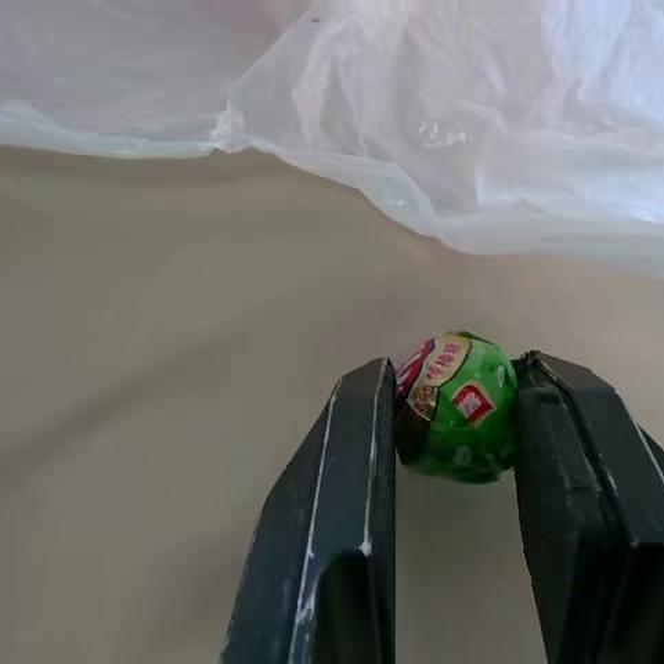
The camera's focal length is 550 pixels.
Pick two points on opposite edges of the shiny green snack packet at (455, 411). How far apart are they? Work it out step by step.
Actual size: about 2.6 cm
Endpoints: (453, 477), (458, 332)
Size in pixels = sqrt((458 - 453)^2 + (477 - 332)^2) = 145 px
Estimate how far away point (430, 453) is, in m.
0.088
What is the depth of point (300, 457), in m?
0.071
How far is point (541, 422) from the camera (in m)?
0.075
